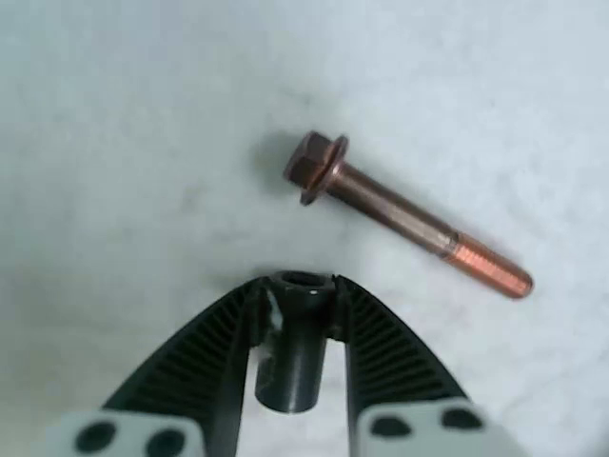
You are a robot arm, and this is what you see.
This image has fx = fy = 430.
[request] The spot at x=576, y=374 and the copper-coloured bolt seen at x=401, y=215: which is further from the camera?
[reply] The spot at x=576, y=374.
[request] The black sleeve seen at x=291, y=352 and the spot at x=186, y=407: which is further from the camera?
[reply] The black sleeve seen at x=291, y=352.
[request] the depth at the spot at x=103, y=243?
[reply] 12.4 cm.
[request] Range to the spot at x=345, y=231?
[reply] 12.7 cm.
